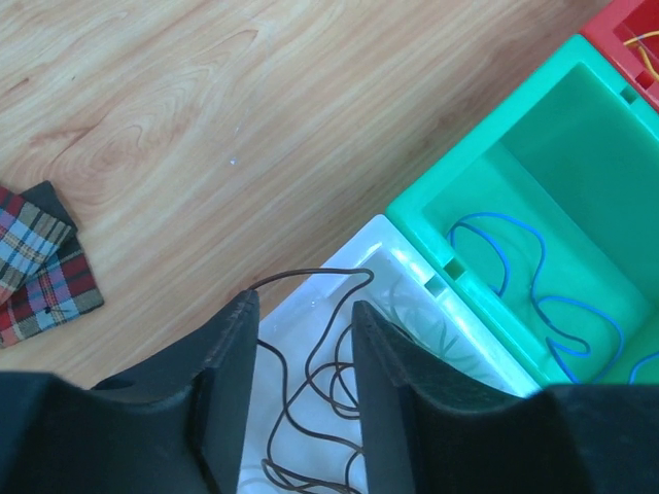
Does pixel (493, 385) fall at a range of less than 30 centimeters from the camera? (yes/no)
Yes
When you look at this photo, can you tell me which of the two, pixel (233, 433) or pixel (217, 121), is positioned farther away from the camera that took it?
Pixel (217, 121)
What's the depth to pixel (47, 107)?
Around 23.5 centimeters
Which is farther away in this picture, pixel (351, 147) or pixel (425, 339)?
Pixel (351, 147)
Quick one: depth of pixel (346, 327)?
Around 23.9 centimeters
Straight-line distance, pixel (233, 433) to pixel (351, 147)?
Around 18.9 centimeters
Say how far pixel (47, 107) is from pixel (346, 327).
Around 20.3 centimeters
